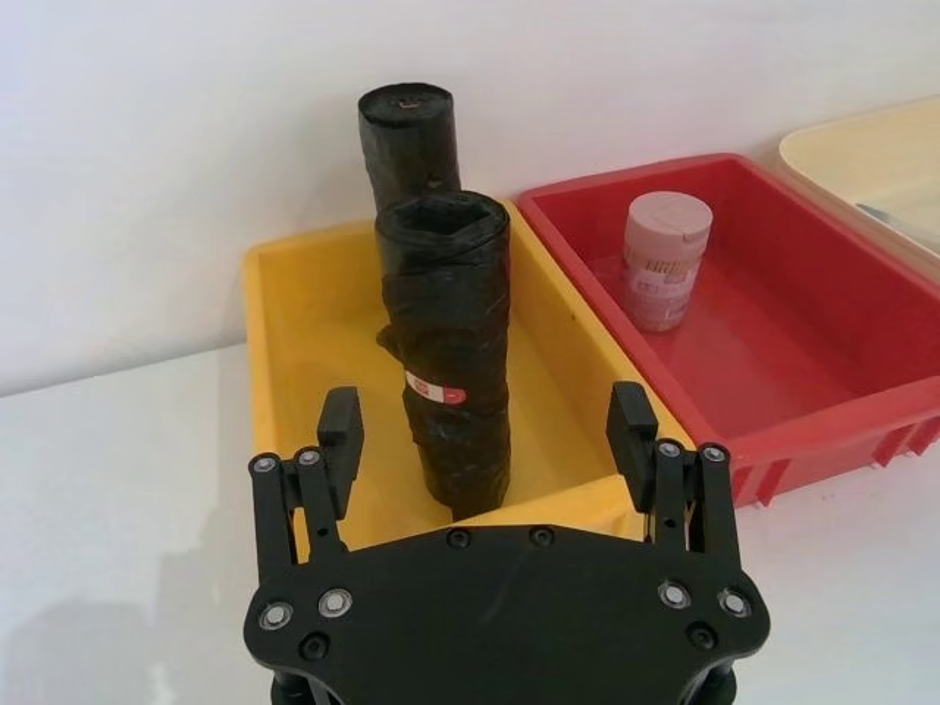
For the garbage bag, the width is 44 millimeters.
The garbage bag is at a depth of 219 millimeters.
